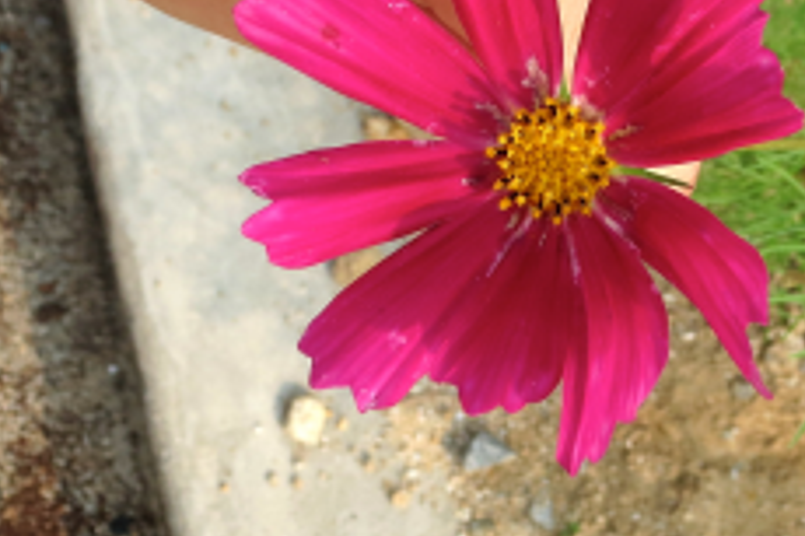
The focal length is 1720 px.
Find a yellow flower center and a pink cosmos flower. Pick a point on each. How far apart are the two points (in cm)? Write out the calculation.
Yellow flower center: pixel (551, 162), depth ≈ 22.1 cm
Pink cosmos flower: pixel (530, 152), depth ≈ 22.2 cm
Offset in the image plane ≈ 0.3 cm
Depth offset = 22.2 - 22.1 = 0.1 cm
Distance = sqrt(offset in the image plane^2 + depth offset^2) = sqrt(0.3^2 + 0.1^2) = 0.3 cm
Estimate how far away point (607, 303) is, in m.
0.211
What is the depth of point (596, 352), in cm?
20.6
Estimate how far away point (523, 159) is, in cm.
22.2
